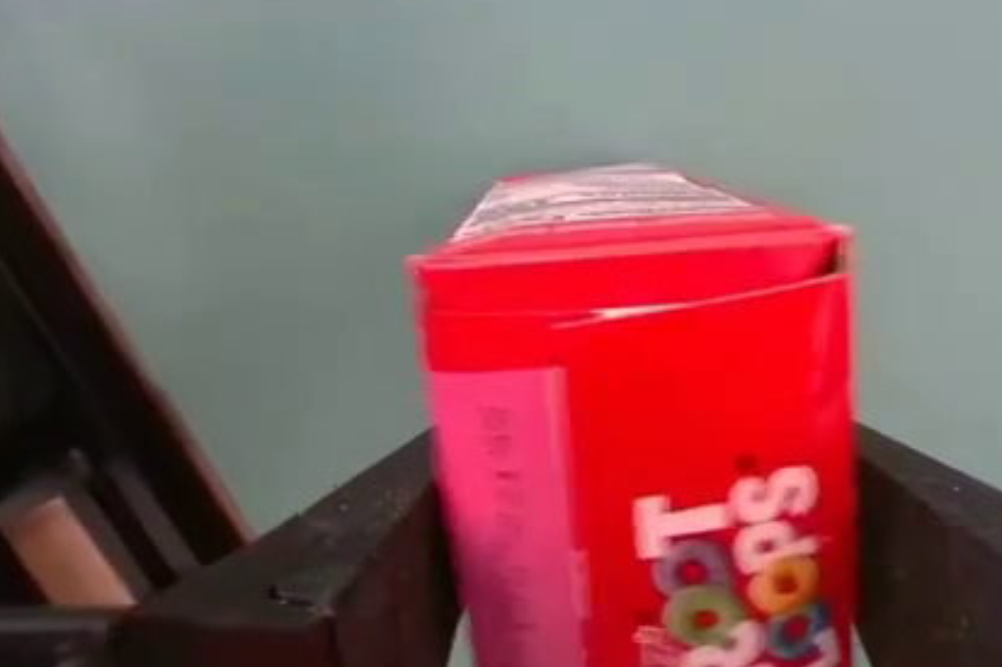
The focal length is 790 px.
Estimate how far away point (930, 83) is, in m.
0.191
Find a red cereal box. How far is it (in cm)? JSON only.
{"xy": [636, 299], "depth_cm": 7.2}
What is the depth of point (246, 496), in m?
0.201
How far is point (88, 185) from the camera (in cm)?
18.2
